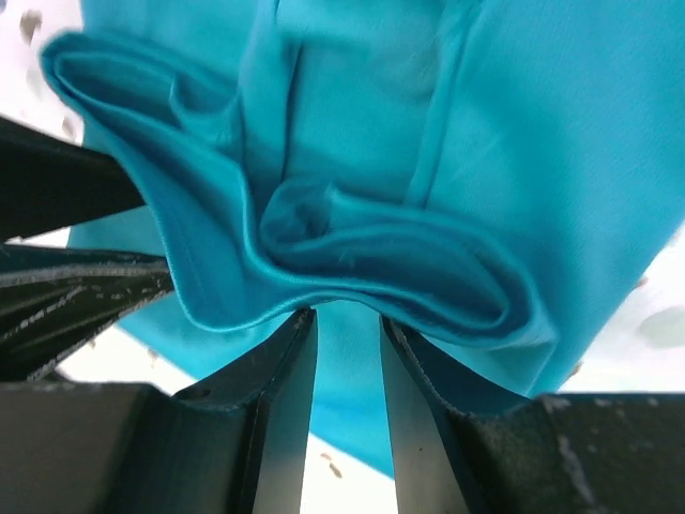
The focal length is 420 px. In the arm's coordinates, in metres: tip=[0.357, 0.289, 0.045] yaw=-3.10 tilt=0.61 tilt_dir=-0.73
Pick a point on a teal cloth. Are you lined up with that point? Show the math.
Teal cloth: pixel (453, 168)
Where the gripper would land if lowered straight down: (362, 297)
Gap right in the image ~ 0.029 m
Gap up in the image ~ 0.052 m
Image right, in the arm's axes = (cos(yaw), sin(yaw)) = (cos(-3.10), sin(-3.10)) = (-0.999, -0.042)
Image up, in the arm's axes = (-sin(yaw), cos(yaw)) = (0.042, -0.999)
Move = gap right * image right + gap up * image up = 0.029 * (-0.999, -0.042) + 0.052 * (0.042, -0.999) = (-0.027, -0.053) m
New position = tip + move = (0.357, 0.289) + (-0.027, -0.053) = (0.330, 0.236) m
Length of the move = sqrt((-0.027)**2 + (-0.053)**2) = 0.059 m
Lined up (within 0.02 m)? 0.059 >= 0.02, so no
